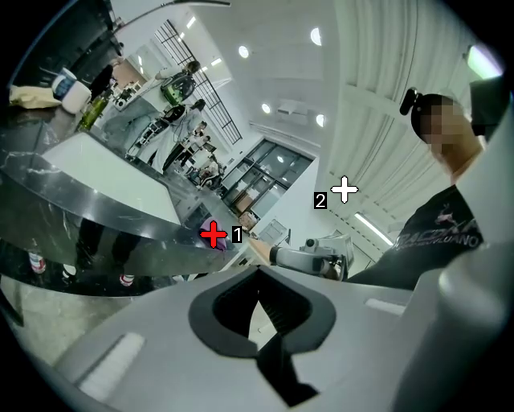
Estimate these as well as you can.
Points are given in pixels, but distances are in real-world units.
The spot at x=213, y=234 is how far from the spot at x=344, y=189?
3.08 m.
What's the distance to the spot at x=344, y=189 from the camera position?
2.48 m.
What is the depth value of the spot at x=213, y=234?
0.44 m.
